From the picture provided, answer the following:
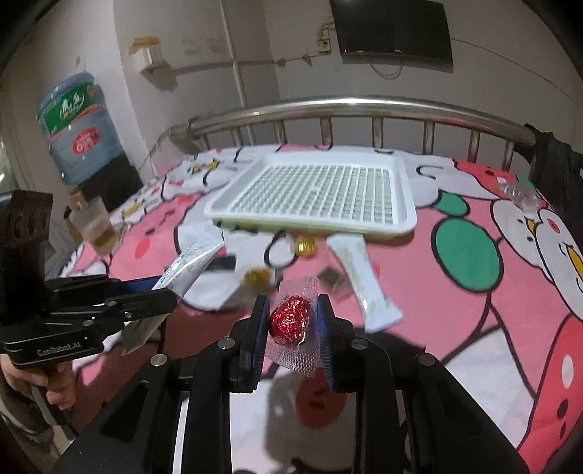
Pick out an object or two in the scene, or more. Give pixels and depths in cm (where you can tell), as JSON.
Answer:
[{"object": "steel headrail", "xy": [364, 106], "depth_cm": 45.3}, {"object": "small dark packet", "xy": [330, 279], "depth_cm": 22.9}, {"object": "tray", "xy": [313, 224], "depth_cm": 27.0}, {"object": "pink cartoon spread", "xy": [456, 310], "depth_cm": 18.0}, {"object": "red foil candy", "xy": [290, 319], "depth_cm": 11.3}, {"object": "glass cup", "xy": [97, 226]}]

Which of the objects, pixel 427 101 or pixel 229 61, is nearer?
pixel 427 101

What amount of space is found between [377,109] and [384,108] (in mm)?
20

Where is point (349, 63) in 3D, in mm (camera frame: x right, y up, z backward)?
(399, 1187, -1085)

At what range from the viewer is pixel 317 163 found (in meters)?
0.458

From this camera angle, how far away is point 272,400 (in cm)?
15.6

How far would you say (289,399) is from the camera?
6.13 inches

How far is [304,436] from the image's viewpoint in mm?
128

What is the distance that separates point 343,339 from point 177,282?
0.119 meters

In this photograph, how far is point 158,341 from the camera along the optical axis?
21.0 centimetres

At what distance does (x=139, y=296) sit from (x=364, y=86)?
5.339 feet

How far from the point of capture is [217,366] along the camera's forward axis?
0.066 metres

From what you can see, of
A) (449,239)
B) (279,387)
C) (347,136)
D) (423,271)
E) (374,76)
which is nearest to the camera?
(279,387)

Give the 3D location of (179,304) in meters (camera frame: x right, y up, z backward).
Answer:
(-0.137, -0.075, -0.249)

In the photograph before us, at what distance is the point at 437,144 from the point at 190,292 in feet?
5.465

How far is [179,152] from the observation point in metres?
0.724

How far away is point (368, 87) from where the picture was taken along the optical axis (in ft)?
3.827

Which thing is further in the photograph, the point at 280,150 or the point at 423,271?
the point at 280,150
